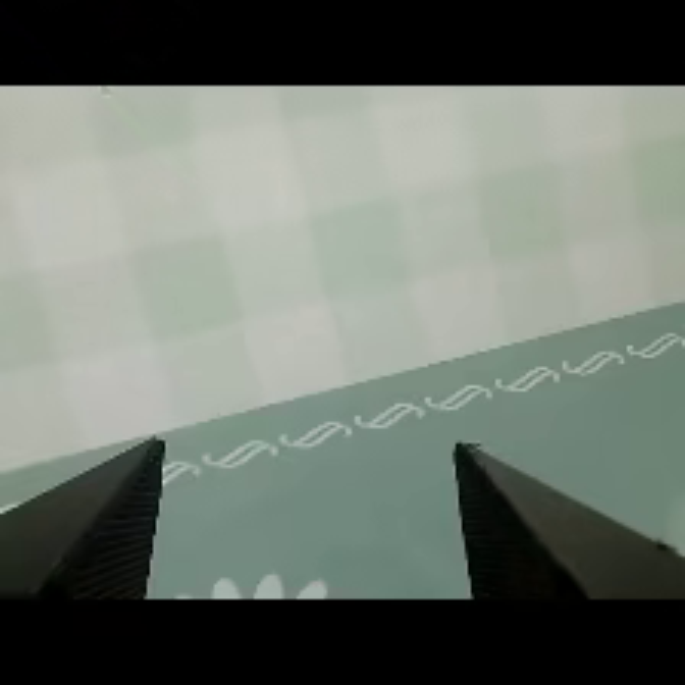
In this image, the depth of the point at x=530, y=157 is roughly thirty-four centimetres.
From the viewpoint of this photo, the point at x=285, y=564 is thirty-three centimetres away.
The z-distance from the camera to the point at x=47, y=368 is thirty centimetres.
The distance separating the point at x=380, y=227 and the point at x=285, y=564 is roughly sixteen centimetres.
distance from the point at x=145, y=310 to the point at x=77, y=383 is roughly four centimetres
